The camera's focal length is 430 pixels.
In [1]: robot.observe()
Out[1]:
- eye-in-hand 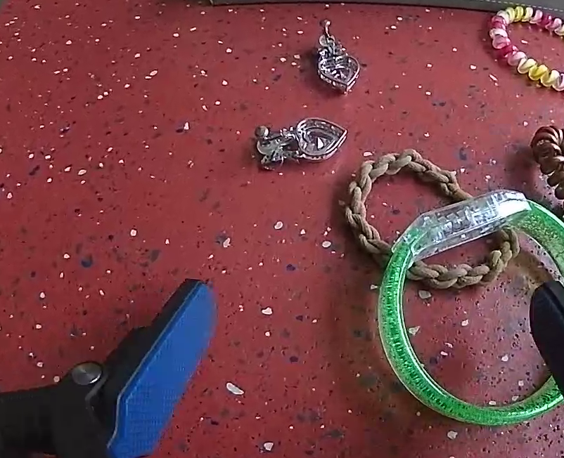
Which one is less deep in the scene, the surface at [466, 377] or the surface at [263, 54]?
surface at [466, 377]
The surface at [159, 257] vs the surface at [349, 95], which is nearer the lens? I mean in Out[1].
surface at [159, 257]
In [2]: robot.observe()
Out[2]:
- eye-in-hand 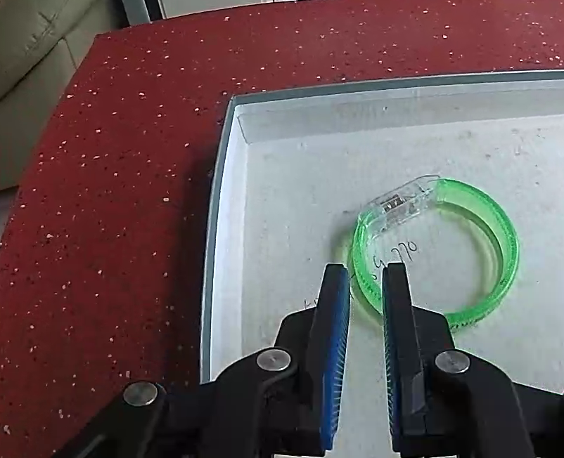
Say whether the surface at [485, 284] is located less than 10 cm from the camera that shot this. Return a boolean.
false
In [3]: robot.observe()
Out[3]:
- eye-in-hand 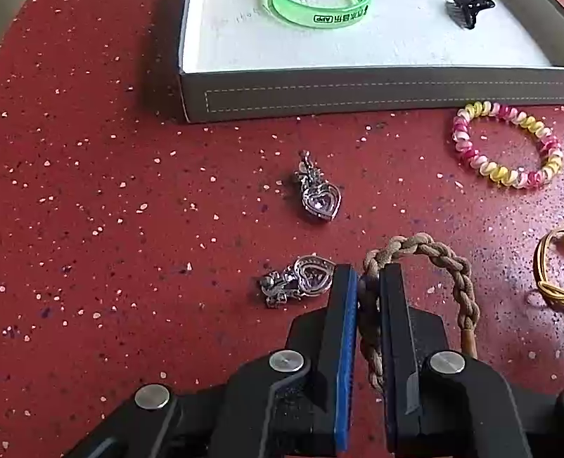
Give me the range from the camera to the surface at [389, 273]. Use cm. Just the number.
10.9
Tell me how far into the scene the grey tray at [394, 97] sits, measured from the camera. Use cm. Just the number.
22.6
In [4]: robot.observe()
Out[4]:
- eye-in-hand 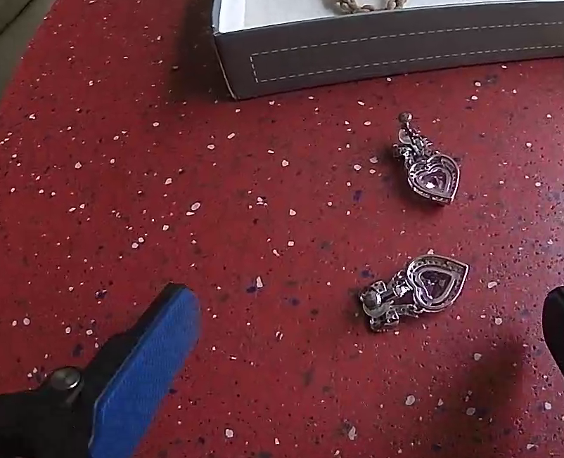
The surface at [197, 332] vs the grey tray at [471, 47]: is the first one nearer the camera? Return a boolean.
true
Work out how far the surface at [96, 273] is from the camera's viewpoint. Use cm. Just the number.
15.5
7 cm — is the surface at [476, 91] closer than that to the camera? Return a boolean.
false
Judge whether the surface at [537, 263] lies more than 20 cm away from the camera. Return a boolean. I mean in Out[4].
false
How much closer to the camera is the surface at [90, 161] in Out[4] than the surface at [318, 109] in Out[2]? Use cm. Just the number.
4.5
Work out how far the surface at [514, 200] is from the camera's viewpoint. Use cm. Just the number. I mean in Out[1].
12.2
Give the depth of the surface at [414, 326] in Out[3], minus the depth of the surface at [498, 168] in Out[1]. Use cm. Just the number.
-6.2
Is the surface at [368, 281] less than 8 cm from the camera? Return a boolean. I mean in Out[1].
false
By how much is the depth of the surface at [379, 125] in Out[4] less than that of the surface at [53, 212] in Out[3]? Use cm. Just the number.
4.1
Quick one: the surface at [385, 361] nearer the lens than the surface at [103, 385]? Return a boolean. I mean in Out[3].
true
